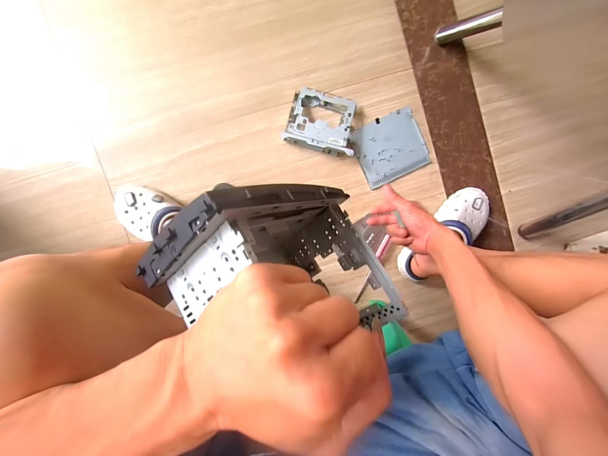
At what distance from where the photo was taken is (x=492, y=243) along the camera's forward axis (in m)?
0.734

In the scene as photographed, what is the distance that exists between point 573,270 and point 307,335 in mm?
427

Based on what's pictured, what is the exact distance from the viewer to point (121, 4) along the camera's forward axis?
58.8 cm

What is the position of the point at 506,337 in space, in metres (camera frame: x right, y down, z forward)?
(0.220, 0.119, 0.289)

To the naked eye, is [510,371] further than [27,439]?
Yes

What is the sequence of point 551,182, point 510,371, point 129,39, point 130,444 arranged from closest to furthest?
point 130,444, point 510,371, point 129,39, point 551,182

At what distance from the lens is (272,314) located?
4.65 inches

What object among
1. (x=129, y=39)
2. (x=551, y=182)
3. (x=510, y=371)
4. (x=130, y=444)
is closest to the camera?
(x=130, y=444)

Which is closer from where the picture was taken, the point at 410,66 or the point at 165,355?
the point at 165,355

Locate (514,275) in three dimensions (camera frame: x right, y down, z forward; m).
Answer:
(0.334, 0.075, 0.422)

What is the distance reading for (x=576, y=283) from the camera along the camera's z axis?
0.341 meters

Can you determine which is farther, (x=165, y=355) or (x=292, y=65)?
(x=292, y=65)

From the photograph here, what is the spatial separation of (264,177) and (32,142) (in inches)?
49.45

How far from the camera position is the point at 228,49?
2.023ft

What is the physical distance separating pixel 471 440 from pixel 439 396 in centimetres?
5.0

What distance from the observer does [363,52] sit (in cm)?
64.5

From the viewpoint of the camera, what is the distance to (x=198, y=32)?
2.016 ft

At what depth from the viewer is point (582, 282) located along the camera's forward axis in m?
0.334

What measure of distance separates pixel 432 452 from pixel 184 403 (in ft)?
1.077

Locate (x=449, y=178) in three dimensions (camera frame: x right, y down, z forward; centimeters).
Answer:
(37.8, -12.9, 68.8)

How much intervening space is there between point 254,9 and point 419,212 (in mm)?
576

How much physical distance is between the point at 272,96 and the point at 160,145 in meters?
0.293

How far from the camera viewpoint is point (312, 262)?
13.23 inches
